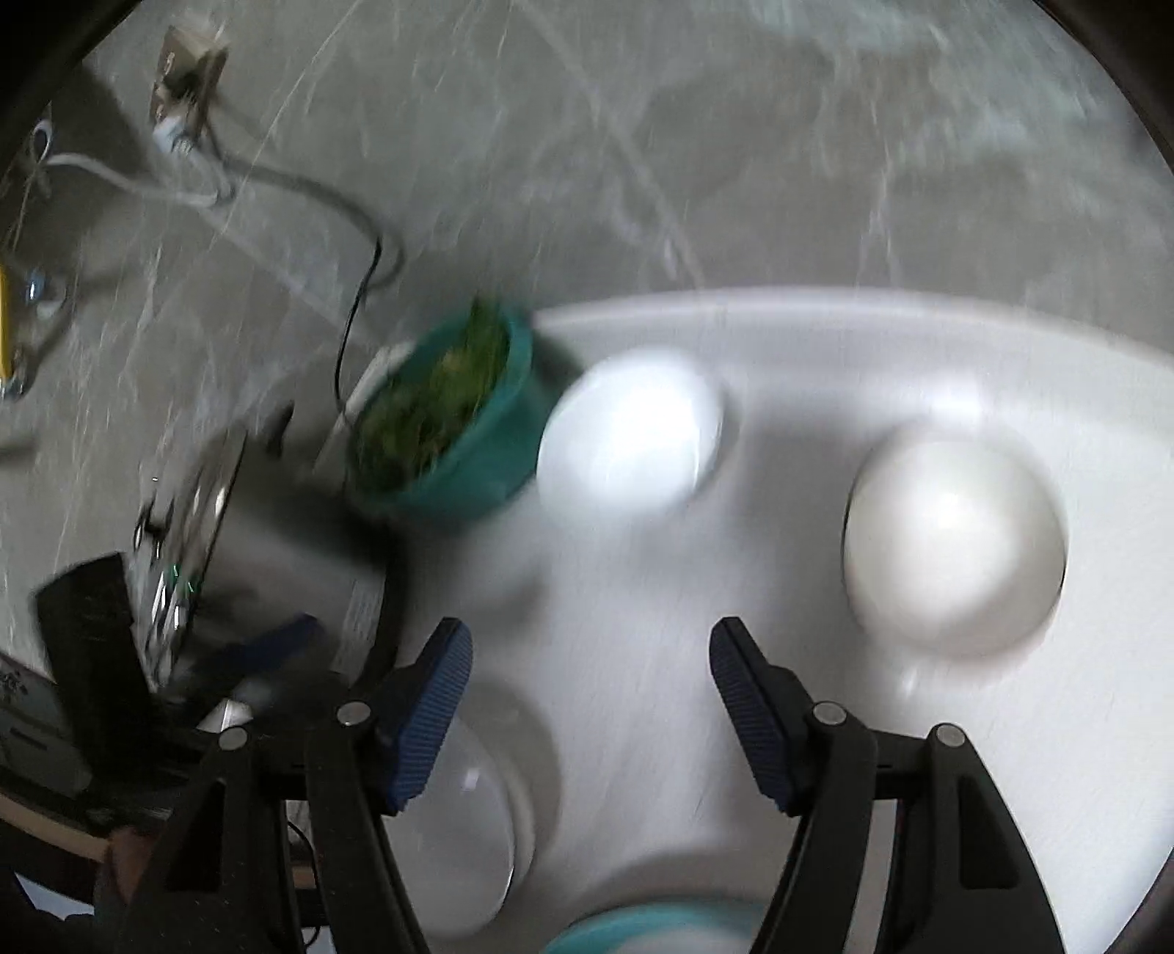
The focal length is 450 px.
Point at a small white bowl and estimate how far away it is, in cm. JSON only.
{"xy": [629, 442], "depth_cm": 28.0}
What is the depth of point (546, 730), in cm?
25.3
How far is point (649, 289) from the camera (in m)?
0.277
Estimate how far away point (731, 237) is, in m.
0.211
